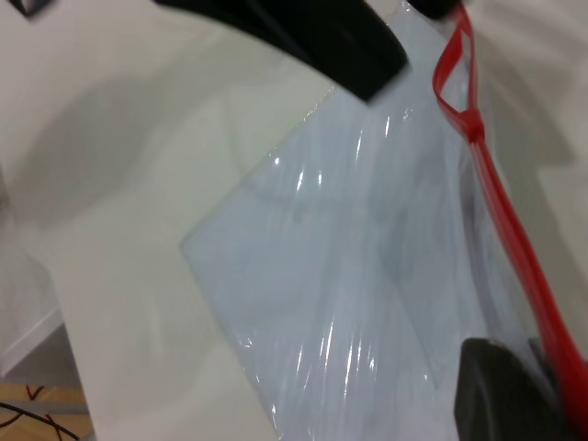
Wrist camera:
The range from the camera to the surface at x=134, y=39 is 0.50 m.
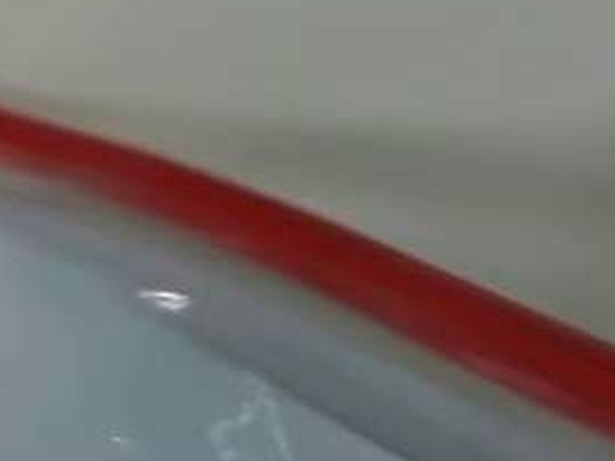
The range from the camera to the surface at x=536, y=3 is 0.22 m.
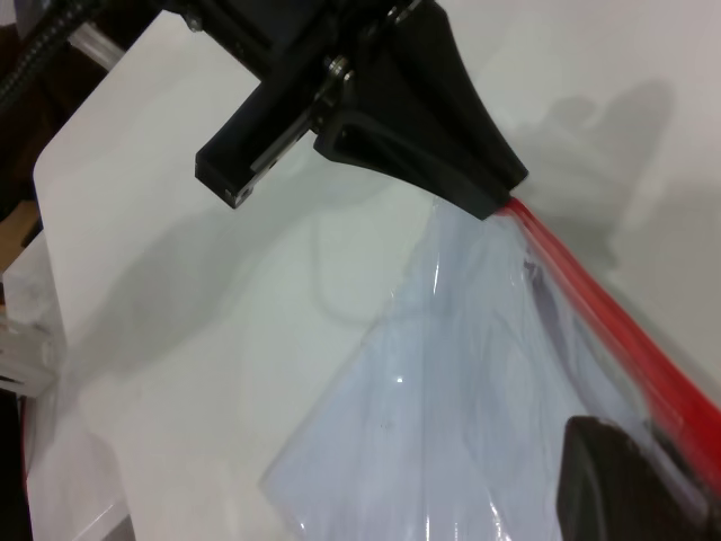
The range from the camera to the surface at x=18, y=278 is 1.23 m.
